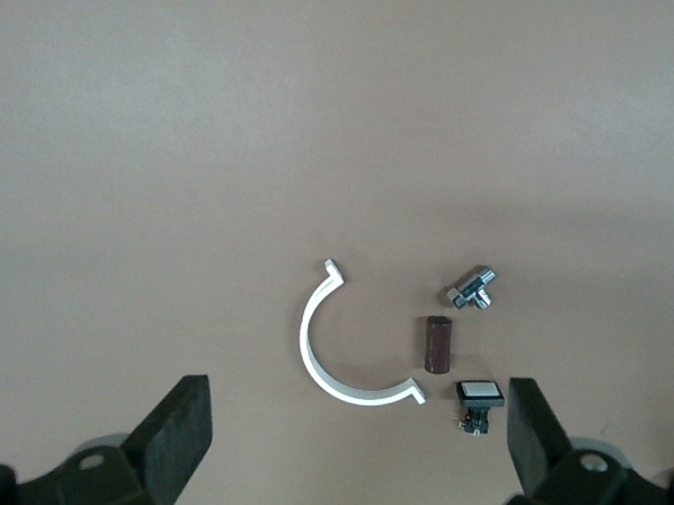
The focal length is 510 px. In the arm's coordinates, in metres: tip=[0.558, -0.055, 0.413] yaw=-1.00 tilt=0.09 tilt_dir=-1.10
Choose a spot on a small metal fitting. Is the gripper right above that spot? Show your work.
Small metal fitting: at (470, 293)
Spot straight below the gripper: (350, 234)
Gap right in the picture ≈ 0.133 m
Gap up in the picture ≈ -0.070 m
Picture right, in the arm's axes = (cos(yaw), sin(yaw)) = (cos(-1.00), sin(-1.00)) = (0.540, -0.841)
Picture up, in the arm's axes = (-sin(yaw), cos(yaw)) = (0.841, 0.540)
Move = gap right · picture right + gap up · picture up = 0.133 · (0.540, -0.841) + (-0.070) · (0.841, 0.540) = (0.013, -0.150) m
New position = tip + move = (0.558, -0.055) + (0.013, -0.150) = (0.571, -0.205) m
Length of the move = √(0.013² + (-0.150)²) = 0.151 m
Lined up (within 0.02 m)? 0.151 ≥ 0.02, so no
